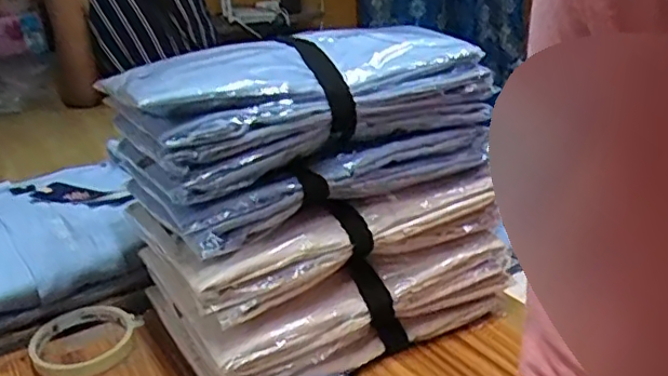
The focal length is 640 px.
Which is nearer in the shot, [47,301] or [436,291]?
[436,291]

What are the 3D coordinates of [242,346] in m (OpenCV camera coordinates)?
(-0.061, 0.105, 0.427)

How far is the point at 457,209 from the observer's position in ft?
1.65

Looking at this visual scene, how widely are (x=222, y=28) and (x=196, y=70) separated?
1.72m

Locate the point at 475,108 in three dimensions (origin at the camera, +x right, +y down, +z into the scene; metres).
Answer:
(0.109, -0.061, 0.496)

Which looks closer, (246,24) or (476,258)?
(476,258)

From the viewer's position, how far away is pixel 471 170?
50.7 cm

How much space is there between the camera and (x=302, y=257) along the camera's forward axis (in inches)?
17.43

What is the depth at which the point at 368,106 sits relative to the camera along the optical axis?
1.483 ft

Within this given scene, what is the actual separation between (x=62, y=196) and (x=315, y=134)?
0.39 metres

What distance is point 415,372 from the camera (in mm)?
499

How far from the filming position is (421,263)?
502mm

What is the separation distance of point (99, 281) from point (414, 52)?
1.156ft

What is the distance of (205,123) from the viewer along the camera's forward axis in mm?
395

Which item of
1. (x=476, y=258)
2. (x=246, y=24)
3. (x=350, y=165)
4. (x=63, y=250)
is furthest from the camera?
(x=246, y=24)

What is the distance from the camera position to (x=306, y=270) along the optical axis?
444mm

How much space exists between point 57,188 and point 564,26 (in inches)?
24.41

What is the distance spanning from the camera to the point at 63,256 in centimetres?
56.7

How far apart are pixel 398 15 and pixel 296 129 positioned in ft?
7.98

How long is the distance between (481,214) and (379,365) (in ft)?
0.47

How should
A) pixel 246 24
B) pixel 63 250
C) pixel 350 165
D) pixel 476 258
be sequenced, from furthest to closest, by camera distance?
pixel 246 24, pixel 63 250, pixel 476 258, pixel 350 165

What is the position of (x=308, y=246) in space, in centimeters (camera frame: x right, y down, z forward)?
(-1.8, 4.1, 44.6)
